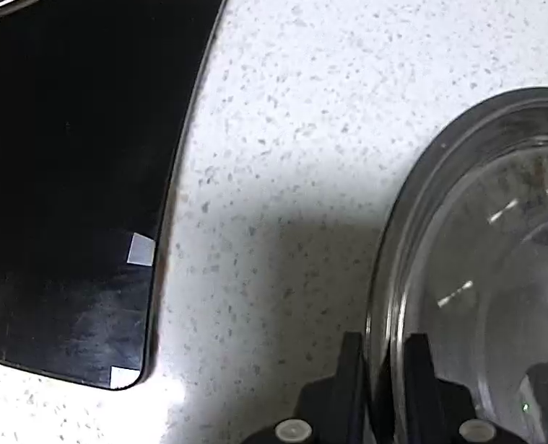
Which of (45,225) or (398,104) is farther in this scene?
(398,104)

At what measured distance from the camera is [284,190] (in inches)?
6.14

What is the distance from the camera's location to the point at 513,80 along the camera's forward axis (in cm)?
17.6

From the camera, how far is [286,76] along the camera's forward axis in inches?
6.64

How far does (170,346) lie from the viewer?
0.141m

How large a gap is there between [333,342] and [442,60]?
0.417 ft

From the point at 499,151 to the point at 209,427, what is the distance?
145 millimetres

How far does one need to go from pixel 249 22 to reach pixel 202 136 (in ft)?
0.183

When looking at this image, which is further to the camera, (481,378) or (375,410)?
(481,378)

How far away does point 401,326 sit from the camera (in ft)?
0.410

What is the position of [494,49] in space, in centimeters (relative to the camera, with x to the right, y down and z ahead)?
(9.9, -8.3, 18.0)

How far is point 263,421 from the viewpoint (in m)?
0.135

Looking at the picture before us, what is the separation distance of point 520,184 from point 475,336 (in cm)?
6.4

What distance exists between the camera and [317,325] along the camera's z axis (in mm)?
144

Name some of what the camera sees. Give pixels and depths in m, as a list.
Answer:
- large steel plate (538, 264): 0.152 m
- white speckled counter (321, 32): 0.176 m

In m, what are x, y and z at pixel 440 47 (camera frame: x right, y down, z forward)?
(0.071, -0.079, 0.178)

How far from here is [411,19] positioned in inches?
7.12

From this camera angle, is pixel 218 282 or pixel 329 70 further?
pixel 329 70
